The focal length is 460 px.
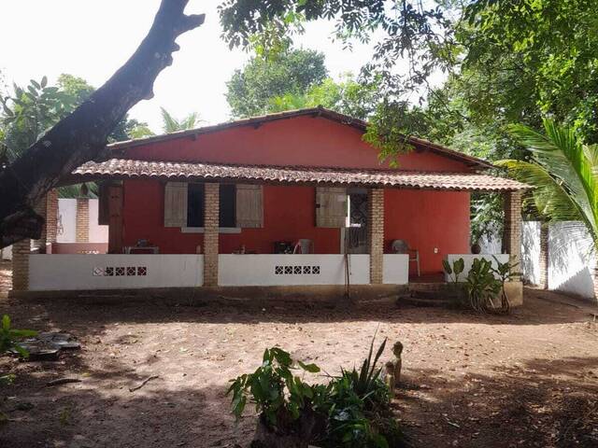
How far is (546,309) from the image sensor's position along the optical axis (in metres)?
10.9

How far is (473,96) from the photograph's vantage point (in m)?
7.79

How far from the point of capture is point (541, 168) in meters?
7.56

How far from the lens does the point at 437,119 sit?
7.45m

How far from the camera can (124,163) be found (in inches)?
392

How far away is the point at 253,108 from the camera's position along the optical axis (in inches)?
1314

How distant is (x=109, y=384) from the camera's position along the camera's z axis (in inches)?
205

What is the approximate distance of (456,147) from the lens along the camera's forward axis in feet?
57.2

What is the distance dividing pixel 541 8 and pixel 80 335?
8.13 metres

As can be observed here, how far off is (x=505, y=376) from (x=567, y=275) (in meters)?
8.72

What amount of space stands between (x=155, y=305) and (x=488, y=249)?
12.4 meters

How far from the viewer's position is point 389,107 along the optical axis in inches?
291

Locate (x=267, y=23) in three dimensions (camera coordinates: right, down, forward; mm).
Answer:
(-532, -3407, 7801)

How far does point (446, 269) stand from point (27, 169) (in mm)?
9512

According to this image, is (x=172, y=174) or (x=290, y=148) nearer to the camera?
(x=172, y=174)

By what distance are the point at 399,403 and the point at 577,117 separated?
9.96 m

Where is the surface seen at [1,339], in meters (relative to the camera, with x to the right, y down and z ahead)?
(-2.11, 0.82, 3.25)

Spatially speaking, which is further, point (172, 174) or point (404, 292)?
point (404, 292)

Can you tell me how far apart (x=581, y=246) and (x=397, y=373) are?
9.49m

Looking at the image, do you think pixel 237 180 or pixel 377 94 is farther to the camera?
pixel 237 180

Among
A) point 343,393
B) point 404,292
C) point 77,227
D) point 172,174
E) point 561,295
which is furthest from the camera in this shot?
point 77,227

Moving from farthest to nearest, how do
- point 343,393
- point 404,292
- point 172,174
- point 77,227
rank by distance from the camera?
point 77,227, point 404,292, point 172,174, point 343,393

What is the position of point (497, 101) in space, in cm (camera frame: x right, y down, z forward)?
(351, -217, 810)
